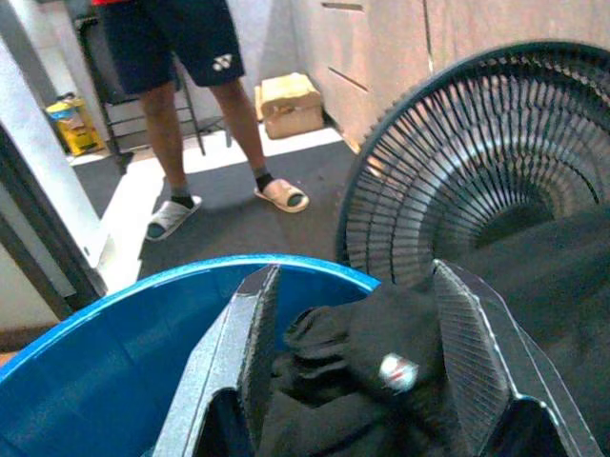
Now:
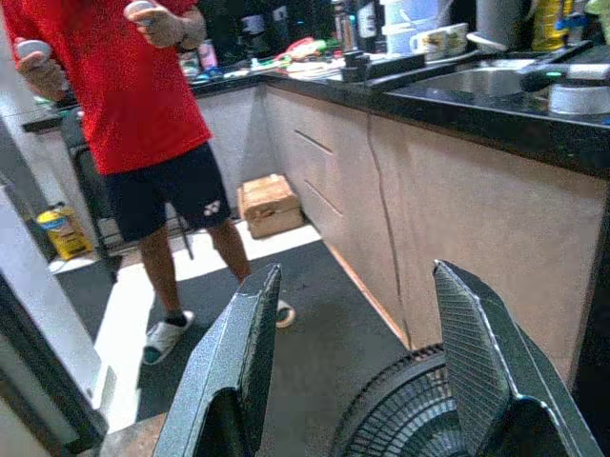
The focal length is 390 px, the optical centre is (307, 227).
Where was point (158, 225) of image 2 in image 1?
[164, 78]
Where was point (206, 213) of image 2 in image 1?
[215, 67]
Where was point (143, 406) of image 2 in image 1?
[143, 273]
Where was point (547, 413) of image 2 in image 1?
on the gripper
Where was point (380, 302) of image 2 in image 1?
hidden
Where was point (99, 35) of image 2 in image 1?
out of view
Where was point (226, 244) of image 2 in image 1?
[238, 116]
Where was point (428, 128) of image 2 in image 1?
out of view
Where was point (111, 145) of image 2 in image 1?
out of view
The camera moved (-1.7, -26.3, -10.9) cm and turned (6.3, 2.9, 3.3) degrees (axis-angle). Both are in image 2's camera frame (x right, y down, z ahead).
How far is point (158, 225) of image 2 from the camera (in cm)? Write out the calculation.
Same point in image 1: (164, 78)
Lens distortion: small
With the camera's turn undone = (164, 78) rotated by (-6.3, -2.9, -3.3) degrees = (139, 132)
Disparity in y = 132 − 225 = -93 px
Pixels from centre = 132 − 227 = -95 px
Depth = (focal length × move down − pixels from centre × move ahead) / disparity = (390 × (-26.3) − (-95) × (-10.9)) / (-93) = (-10257 − 1035.5) / (-93) = -11292.5 / (-93) = 121.4 cm
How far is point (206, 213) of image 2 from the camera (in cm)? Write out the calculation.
Same point in image 1: (215, 67)
Lens distortion: small
With the camera's turn undone = (215, 67) rotated by (-6.3, -2.9, -3.3) degrees = (190, 119)
Disparity in y = 119 − 213 = -94 px
Pixels from centre = 119 − 227 = -108 px
Depth = (focal length × move down − pixels from centre × move ahead) / disparity = (390 × (-26.3) − (-108) × (-10.9)) / (-94) = (-10257 − 1177.2) / (-94) = -11434.2 / (-94) = 121.6 cm
